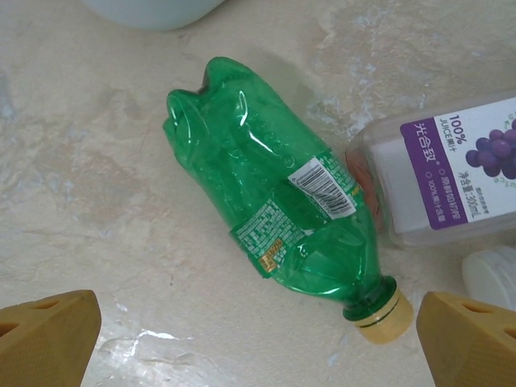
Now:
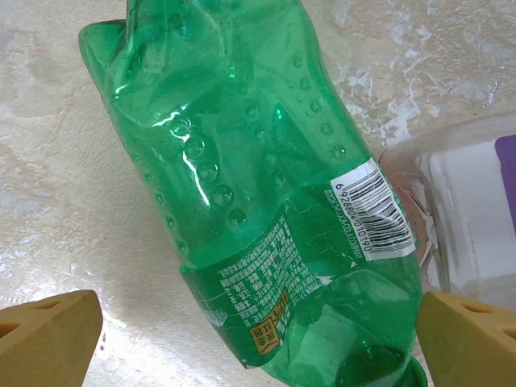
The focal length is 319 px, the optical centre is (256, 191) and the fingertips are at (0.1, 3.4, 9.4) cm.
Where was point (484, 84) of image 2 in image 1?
[415, 96]
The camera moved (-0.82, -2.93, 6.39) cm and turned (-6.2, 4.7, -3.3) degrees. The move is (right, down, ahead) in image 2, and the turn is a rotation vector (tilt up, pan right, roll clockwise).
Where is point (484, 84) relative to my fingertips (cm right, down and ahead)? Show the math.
Match in image 1: (415, 96)
Lens distortion: small
Without the rotation = (415, 96) rotated by (6.2, -4.7, 3.3) degrees = (395, 70)
Parallax in x = 395 - 484 = -89 px
Pixels from centre = 395 - 256 = 139 px
Depth = (focal length * move right - pixels from centre * move ahead) / parallax = (319 * (-0.82) - 139 * 6.39) / (-89) = (-261.58 - 888.21) / (-89) = -1149.79 / (-89) = 12.9 cm
Right of the camera = (x - centre x) * depth / focal length = (484 - 256) * 12.9 / 319 = 9.2 cm
Down from the camera = (y - centre y) * depth / focal length = (84 - 191) * 12.9 / 319 = -4.3 cm
Offset = (right, down, depth) - fingertips = (9.2, -4.3, 12.9) - (0.1, 3.4, 9.4) = (9.1, -7.7, 3.5) cm
If I closed now, would that point be between the fingertips? no
